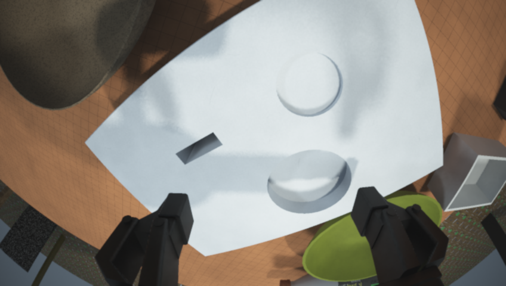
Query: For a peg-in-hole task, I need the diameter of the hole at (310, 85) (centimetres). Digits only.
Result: 3.3
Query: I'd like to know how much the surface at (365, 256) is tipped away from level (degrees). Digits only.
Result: 43
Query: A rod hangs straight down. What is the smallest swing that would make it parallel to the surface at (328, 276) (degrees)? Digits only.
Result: 29
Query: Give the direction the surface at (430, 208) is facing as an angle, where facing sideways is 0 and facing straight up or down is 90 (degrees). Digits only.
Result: 34
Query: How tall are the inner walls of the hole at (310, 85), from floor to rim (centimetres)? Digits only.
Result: 0.3
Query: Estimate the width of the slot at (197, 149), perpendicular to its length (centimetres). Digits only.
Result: 0.9
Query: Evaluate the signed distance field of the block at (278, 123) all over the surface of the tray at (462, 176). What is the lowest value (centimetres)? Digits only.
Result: 5.4
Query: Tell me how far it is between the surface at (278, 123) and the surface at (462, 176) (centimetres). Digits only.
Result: 18.7
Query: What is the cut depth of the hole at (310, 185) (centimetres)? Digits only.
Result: 1.2
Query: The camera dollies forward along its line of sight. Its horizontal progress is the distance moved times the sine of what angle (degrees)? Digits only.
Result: 32
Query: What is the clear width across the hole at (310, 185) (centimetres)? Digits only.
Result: 5.4
